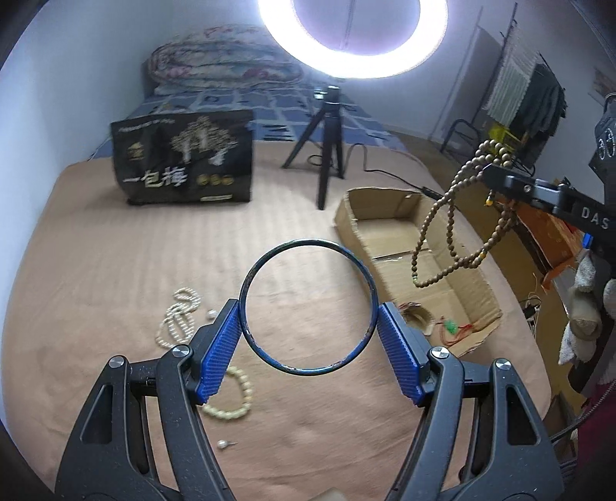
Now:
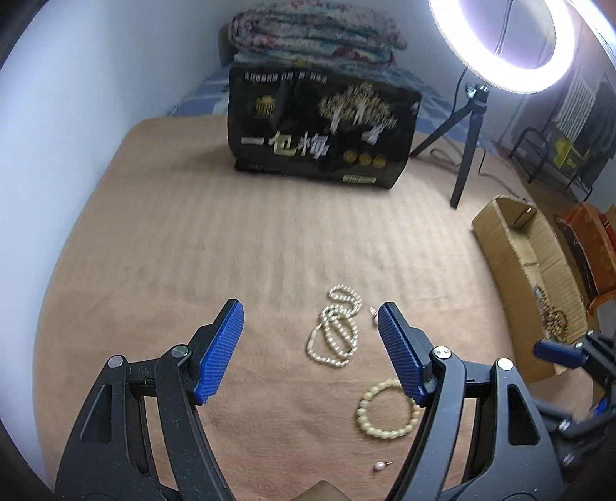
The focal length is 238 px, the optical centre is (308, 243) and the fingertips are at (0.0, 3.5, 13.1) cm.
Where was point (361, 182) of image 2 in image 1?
[219, 199]
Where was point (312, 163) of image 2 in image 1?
[176, 190]
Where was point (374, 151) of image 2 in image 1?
[222, 171]
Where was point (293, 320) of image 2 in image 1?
[148, 316]
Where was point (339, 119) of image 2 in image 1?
[189, 150]
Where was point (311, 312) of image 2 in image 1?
[161, 309]
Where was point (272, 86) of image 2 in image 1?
[138, 134]
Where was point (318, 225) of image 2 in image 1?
[176, 241]
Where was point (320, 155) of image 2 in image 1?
[180, 183]
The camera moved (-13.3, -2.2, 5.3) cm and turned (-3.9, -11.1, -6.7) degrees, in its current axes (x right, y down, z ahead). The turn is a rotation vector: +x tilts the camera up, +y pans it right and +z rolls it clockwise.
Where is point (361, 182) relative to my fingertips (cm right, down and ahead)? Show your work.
Match in image 1: (219, 199)
Lens distortion: too large to triangulate
Depth by eye ≈ 31.4 cm
Right of the camera ≈ 7.3 cm
Down from the camera ≈ -8.4 cm
From the fingertips = (right, down, depth) − fingertips = (7.3, -8.4, 31.4) − (0.0, 3.5, 13.1) = (7.3, -11.9, 18.3) cm
Between the fingers? no
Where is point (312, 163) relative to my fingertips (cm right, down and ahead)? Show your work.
Match in image 1: (176, 190)
Lens distortion: too large to triangulate
Depth by eye ≈ 29.7 cm
Right of the camera ≈ 0.5 cm
Down from the camera ≈ -10.5 cm
From the fingertips = (right, down, depth) − fingertips = (0.5, -10.5, 29.7) − (0.0, 3.5, 13.1) = (0.5, -14.0, 16.6) cm
Between the fingers? no
